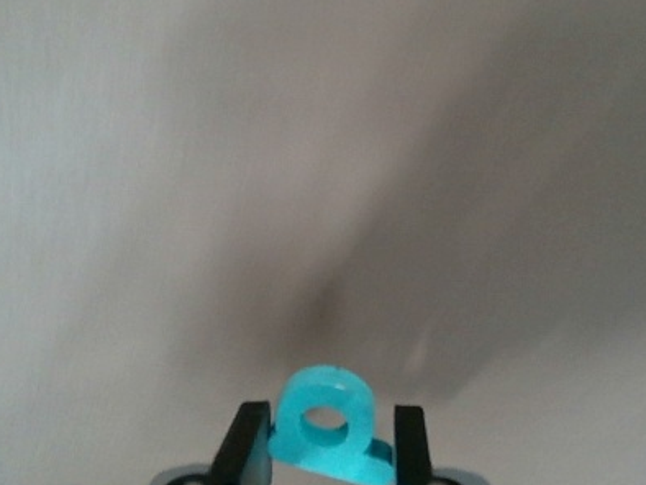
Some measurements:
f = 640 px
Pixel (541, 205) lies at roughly 6.6 inches from the camera.
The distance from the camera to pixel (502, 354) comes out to 7.1 inches.
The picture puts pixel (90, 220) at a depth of 6.5 inches.
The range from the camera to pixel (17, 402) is 7.0 inches.
